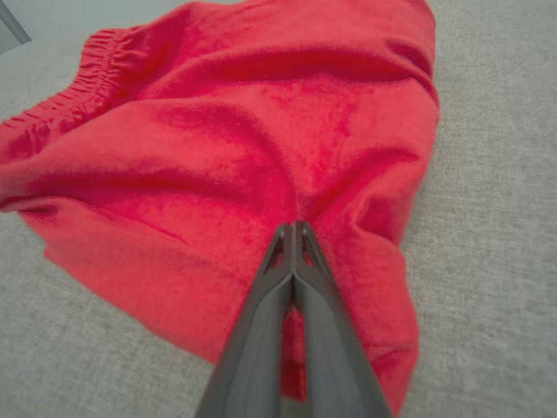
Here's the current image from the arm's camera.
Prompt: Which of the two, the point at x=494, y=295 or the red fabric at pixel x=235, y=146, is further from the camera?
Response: red fabric at pixel x=235, y=146

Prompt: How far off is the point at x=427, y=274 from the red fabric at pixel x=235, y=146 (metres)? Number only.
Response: 0.079

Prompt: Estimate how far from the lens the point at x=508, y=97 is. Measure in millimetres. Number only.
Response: 125

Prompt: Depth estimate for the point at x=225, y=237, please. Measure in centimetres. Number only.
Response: 10.3

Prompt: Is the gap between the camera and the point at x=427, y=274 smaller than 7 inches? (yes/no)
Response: yes

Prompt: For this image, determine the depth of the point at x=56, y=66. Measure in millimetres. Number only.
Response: 257

